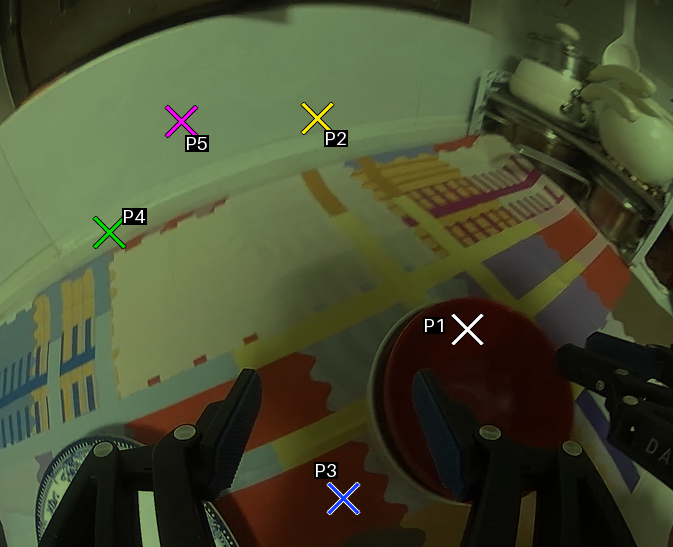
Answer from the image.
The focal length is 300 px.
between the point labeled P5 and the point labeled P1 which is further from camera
the point labeled P5

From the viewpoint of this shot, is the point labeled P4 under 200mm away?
no

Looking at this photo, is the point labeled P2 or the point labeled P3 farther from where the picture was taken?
the point labeled P2

